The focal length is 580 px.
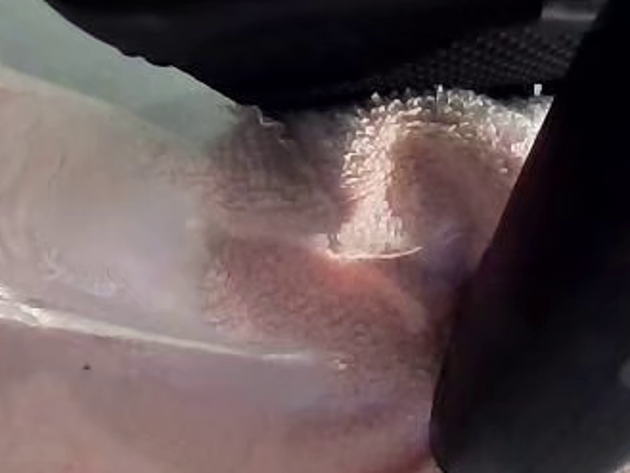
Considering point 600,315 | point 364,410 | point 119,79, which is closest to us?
point 600,315

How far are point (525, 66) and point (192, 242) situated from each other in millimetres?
65

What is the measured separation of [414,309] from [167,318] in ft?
0.163

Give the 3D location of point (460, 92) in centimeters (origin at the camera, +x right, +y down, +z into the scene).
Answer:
(1.9, -1.9, 7.7)

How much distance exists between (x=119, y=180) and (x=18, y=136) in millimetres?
26

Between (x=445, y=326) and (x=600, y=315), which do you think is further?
(x=445, y=326)

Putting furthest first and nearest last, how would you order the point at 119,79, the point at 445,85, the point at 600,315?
the point at 119,79
the point at 445,85
the point at 600,315

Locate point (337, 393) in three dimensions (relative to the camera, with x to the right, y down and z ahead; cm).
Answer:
(0.4, 2.8, 10.3)

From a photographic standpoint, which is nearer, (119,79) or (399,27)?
(399,27)

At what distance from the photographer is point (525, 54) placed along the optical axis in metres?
0.069

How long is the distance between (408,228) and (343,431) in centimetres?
4.0

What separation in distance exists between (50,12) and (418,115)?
0.353 feet

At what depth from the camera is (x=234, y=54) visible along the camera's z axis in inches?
2.80

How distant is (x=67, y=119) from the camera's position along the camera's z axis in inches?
5.14

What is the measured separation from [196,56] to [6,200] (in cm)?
7.7

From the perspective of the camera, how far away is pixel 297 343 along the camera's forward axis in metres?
0.103

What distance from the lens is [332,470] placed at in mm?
103

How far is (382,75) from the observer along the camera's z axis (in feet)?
0.248

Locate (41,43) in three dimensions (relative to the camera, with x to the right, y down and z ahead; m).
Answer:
(-0.059, -0.042, 0.154)

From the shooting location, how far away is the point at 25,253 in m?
0.130

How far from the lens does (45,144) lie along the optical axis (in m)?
0.131

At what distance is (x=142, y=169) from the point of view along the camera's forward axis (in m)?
0.118

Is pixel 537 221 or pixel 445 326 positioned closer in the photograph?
pixel 537 221
